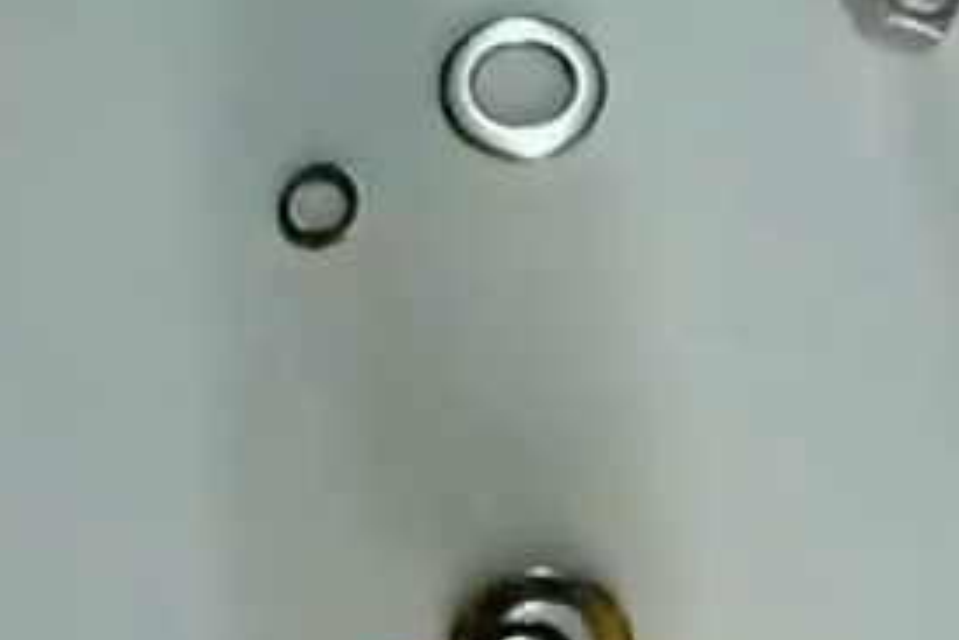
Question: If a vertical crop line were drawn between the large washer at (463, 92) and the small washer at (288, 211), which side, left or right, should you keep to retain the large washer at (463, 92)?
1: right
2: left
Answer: 1

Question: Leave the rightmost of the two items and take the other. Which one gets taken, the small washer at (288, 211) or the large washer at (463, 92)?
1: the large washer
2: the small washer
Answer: 2

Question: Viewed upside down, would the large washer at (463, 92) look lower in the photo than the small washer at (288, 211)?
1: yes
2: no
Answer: 1

